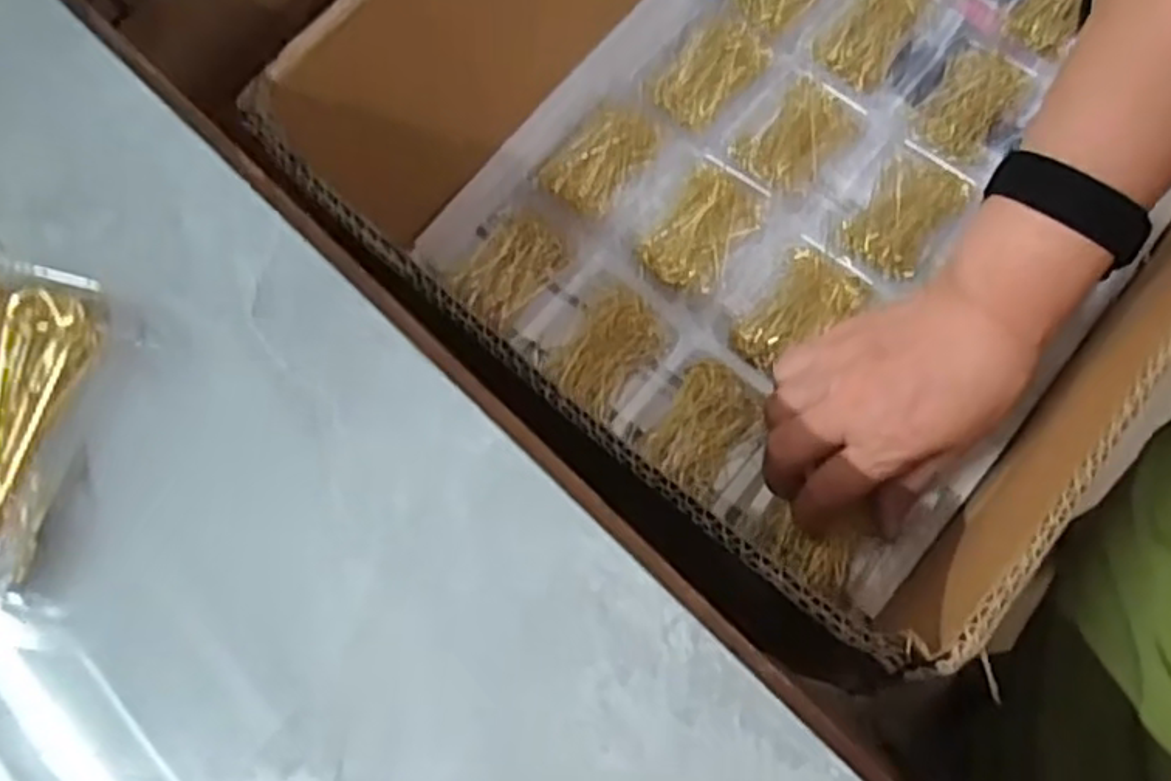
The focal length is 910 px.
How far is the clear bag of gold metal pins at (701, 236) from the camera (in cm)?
49.2
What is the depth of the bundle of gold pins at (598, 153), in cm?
51.5
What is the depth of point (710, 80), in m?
0.53
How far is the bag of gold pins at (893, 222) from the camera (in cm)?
49.2
